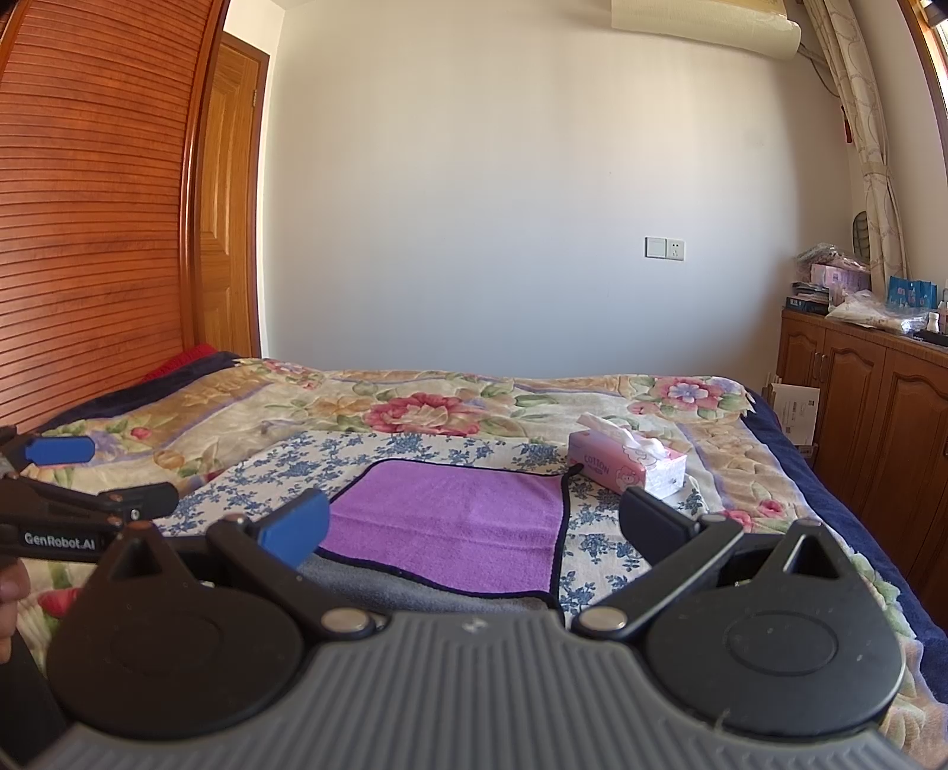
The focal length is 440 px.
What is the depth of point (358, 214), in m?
1.892
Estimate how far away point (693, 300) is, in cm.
169.2
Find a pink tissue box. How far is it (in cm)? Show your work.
Location: (617, 466)
Edges: (618, 493), (629, 447)
Size in the image = √((629 - 618)² + (493 - 447)²) = 47 px
Physical size ≈ 6.2 cm
Depth = focal length · physical size / size in the image = 440 · 6.2 / 47 = 58.0 cm
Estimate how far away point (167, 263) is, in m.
0.942
